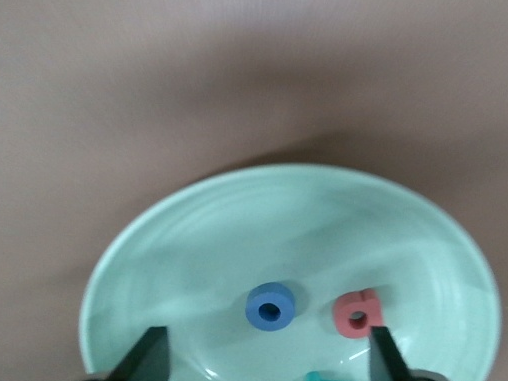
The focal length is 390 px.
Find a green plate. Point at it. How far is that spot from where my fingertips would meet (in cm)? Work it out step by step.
Where the fingertips would meet: at (269, 338), depth ≈ 16.4 cm
Green plate: at (327, 232), depth ≈ 17.6 cm
Ahead = object depth - fingertip depth = 17.6 - 16.4 = 1.2 cm
Right of the fingertips ≈ 2.6 cm
Down from the fingertips ≈ -4.4 cm
Straight-line distance = √(ahead² + right² + down²) = √(1.2² + 2.6² + (-4.4)²) = 5.2 cm
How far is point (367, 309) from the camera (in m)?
0.191
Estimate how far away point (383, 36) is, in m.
0.153
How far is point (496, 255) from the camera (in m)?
0.195
